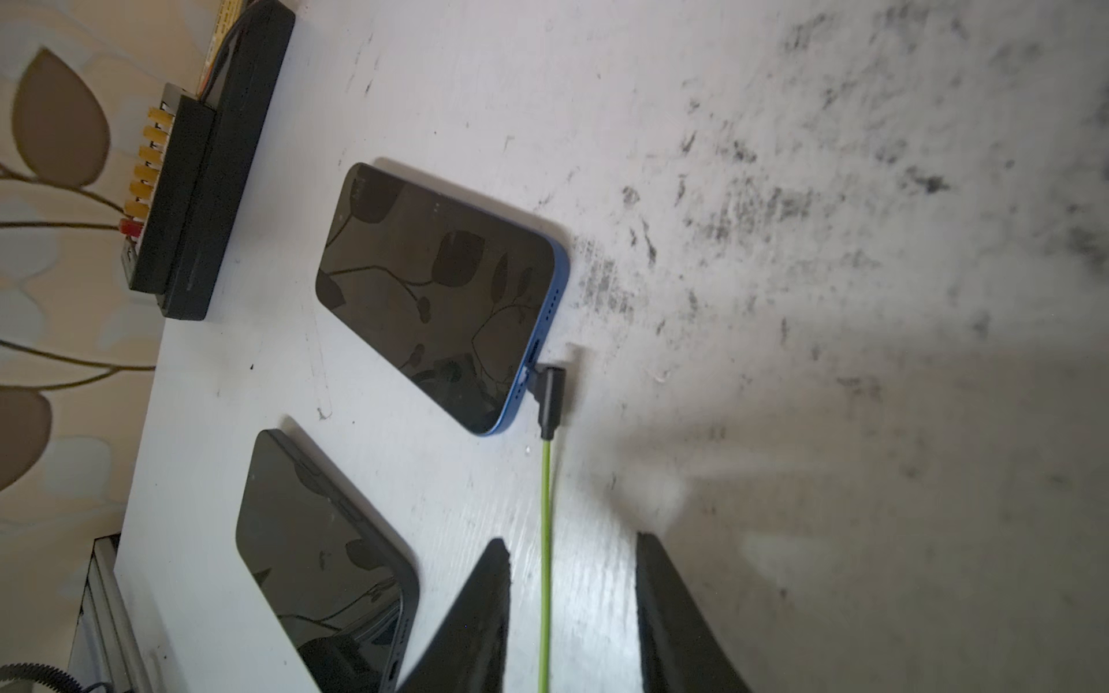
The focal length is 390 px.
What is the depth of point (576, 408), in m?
0.127
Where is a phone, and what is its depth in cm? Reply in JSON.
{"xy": [445, 282], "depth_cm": 16.0}
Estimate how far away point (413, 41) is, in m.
0.209
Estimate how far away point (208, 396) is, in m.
0.305
